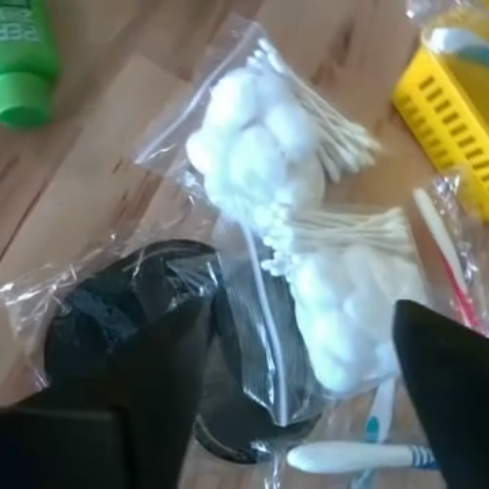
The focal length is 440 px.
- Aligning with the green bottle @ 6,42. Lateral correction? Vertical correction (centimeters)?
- left 11.7 cm, up 7.4 cm
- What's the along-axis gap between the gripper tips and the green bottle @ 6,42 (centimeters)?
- 10.3 cm
